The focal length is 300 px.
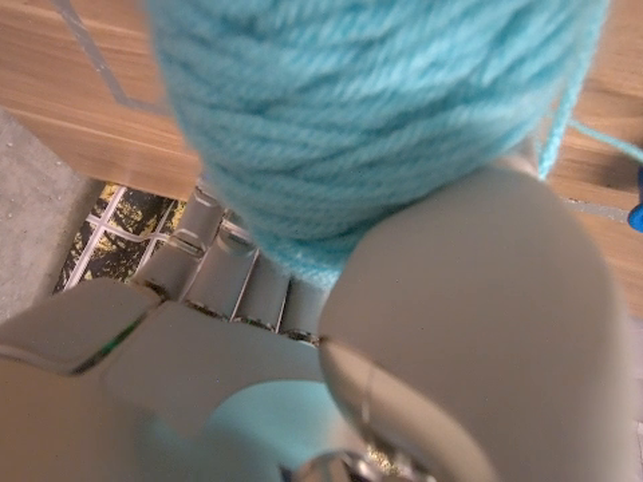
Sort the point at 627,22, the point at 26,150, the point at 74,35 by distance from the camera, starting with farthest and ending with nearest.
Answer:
the point at 26,150 → the point at 74,35 → the point at 627,22

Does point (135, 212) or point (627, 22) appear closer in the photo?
point (627, 22)

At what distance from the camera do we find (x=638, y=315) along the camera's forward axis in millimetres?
617

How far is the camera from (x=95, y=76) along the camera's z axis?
0.298m

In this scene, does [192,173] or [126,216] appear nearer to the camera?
[192,173]

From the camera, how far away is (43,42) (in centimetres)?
26.8

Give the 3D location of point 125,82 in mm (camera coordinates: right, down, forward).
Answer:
(-208, -154, 298)

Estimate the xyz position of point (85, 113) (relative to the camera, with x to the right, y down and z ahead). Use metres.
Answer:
(-0.305, -0.152, 0.357)

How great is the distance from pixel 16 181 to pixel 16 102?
0.128m

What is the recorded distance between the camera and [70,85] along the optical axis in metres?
0.315

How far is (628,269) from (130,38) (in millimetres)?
660

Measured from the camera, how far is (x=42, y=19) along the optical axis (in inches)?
9.66

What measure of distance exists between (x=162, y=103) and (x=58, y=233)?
396mm

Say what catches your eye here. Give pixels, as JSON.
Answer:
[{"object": "skein", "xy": [377, 109]}]

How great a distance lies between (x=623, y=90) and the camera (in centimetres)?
23.1

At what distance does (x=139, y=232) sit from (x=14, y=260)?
195mm

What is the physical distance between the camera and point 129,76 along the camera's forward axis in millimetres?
290

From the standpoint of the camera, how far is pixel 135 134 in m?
0.381
